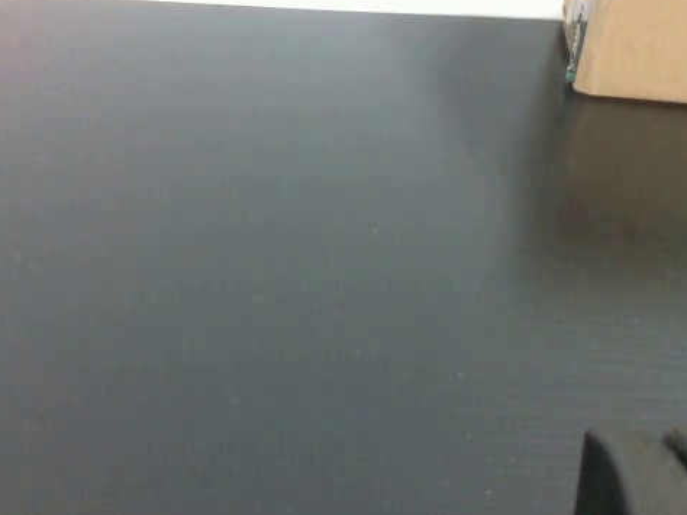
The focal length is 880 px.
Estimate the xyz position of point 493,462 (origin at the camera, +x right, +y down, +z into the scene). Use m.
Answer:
(0.051, 0.070, 0.298)

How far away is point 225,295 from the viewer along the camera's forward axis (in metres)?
0.359

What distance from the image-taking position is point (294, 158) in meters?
0.445

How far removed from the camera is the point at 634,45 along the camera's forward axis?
0.483 m

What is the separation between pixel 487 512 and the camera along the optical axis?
28.1 cm

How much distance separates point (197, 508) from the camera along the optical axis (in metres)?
0.277

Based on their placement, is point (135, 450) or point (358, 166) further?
point (358, 166)

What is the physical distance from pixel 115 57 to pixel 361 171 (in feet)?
0.601

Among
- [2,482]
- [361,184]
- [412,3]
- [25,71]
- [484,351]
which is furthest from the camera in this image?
[412,3]

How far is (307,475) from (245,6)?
1.284 feet

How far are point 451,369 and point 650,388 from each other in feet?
0.239

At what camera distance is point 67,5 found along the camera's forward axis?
580 millimetres

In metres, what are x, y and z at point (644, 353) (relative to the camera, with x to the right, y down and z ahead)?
(0.116, 0.037, 0.344)

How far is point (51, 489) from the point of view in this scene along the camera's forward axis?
0.279 metres

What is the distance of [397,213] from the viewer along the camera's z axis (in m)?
0.411

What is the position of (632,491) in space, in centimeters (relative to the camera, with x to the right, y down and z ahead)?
(3.1, 2.5, 9.4)

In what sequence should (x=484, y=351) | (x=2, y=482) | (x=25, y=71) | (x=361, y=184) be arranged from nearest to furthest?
(x=2, y=482) < (x=484, y=351) < (x=361, y=184) < (x=25, y=71)

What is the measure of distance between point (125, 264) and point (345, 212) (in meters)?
0.104

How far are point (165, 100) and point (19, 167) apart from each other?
0.093m

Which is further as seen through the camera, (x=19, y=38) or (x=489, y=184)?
(x=19, y=38)

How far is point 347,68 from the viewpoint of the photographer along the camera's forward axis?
526 millimetres

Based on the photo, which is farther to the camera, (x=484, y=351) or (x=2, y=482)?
(x=484, y=351)

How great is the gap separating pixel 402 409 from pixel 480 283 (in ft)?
0.268
